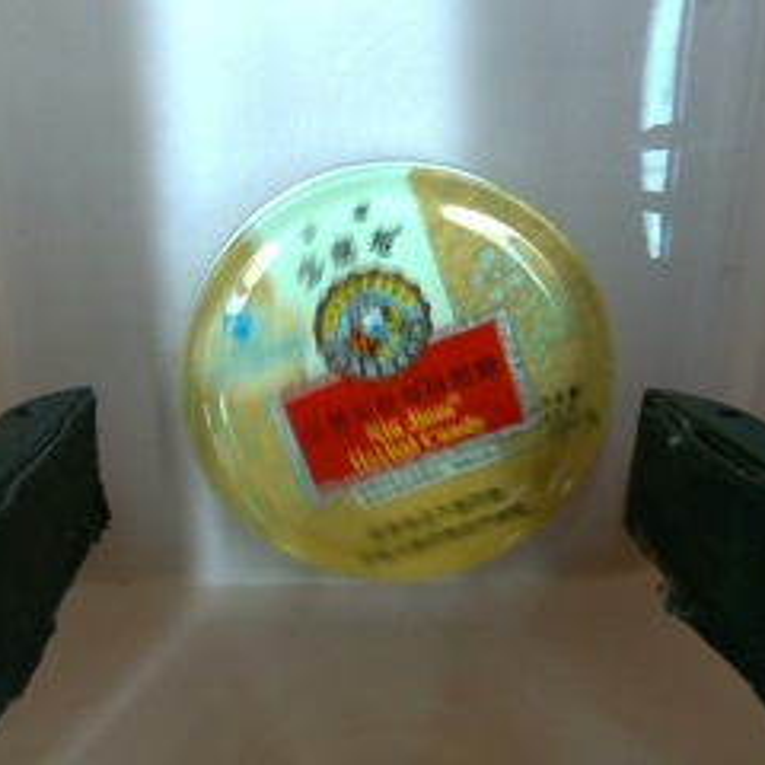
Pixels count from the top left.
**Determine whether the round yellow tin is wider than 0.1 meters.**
No.

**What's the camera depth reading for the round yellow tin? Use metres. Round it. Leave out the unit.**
0.11

